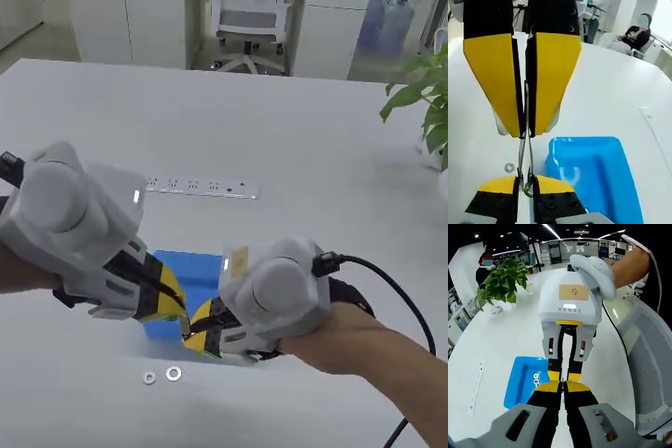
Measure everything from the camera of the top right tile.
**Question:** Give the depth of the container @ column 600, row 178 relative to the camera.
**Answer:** 24.2 cm

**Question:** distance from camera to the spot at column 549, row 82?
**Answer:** 6.6 cm

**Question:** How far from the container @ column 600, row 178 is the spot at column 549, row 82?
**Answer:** 22.9 cm

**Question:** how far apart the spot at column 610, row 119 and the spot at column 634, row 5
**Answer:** 399.4 cm

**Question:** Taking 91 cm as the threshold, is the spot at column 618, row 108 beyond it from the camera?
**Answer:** No

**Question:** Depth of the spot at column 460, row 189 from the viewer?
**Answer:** 16.1 cm

